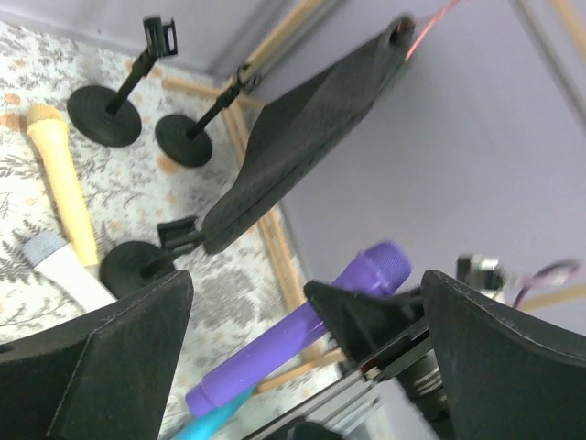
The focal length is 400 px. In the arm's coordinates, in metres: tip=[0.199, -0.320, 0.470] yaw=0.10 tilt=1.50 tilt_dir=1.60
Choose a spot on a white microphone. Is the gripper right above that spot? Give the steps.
White microphone: pixel (47, 251)
Spot straight below the gripper: (2, 412)
Gap right in the image ≈ -0.029 m (as if seen from straight overhead; perspective puts the point's pixel right of the landing spot)
Gap up in the image ≈ 0.167 m
Image right, in the arm's axes = (cos(yaw), sin(yaw)) = (cos(0.10), sin(0.10)) = (0.995, 0.100)
Image up, in the arm's axes = (-sin(yaw), cos(yaw)) = (-0.100, 0.995)
Move = gap right * image right + gap up * image up = -0.029 * (0.995, 0.100) + 0.167 * (-0.100, 0.995) = (-0.046, 0.163) m
Goal = tip + move = (0.199, -0.320) + (-0.046, 0.163) = (0.153, -0.157) m
Length of the move = sqrt((-0.046)^2 + 0.163^2) = 0.169 m
Lined up (within 0.02 m)? 0.169 >= 0.02, so no
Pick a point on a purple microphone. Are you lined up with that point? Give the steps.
Purple microphone: pixel (376, 272)
Spot straight below the gripper: (2, 412)
Gap right in the image ≈ 0.161 m
Gap up in the image ≈ 0.089 m
Image right, in the arm's axes = (cos(yaw), sin(yaw)) = (cos(0.10), sin(0.10)) = (0.995, 0.100)
Image up, in the arm's axes = (-sin(yaw), cos(yaw)) = (-0.100, 0.995)
Move = gap right * image right + gap up * image up = 0.161 * (0.995, 0.100) + 0.089 * (-0.100, 0.995) = (0.151, 0.105) m
Goal = tip + move = (0.199, -0.320) + (0.151, 0.105) = (0.350, -0.215) m
Length of the move = sqrt(0.151^2 + 0.105^2) = 0.184 m
Lined up (within 0.02 m)? 0.184 >= 0.02, so no
